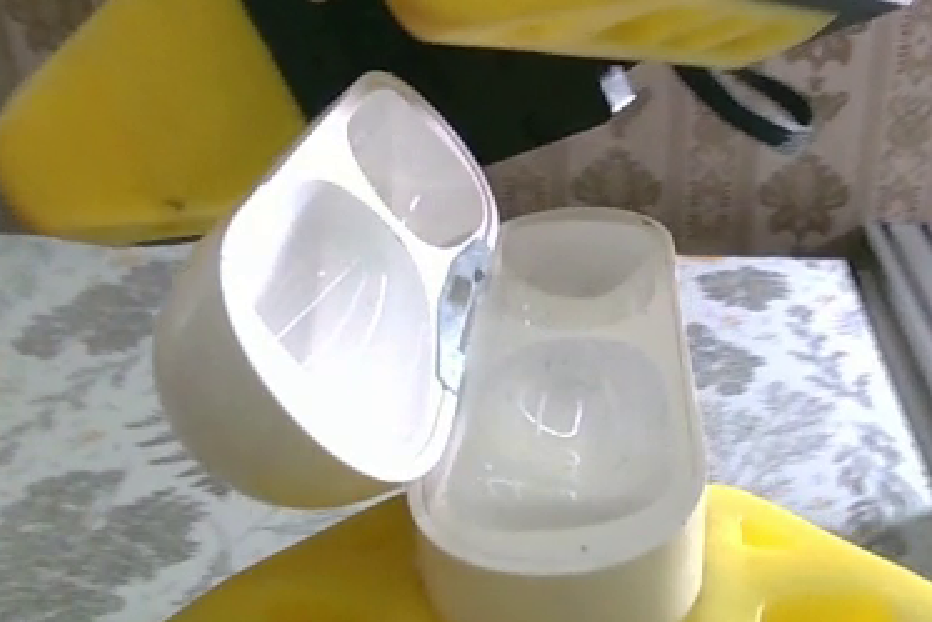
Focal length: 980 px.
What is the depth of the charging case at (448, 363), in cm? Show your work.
Actual span ≈ 4.3 cm
Endpoints: (268, 177), (688, 612)
Apparent span = √((688 − 268)² + (612 − 177)²) = 605 px
Distance = focal length × actual span / apparent span = 980 × 4.3 / 605 = 7.0 cm
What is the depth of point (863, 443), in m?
0.509
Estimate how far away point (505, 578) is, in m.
0.061
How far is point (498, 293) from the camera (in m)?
0.087
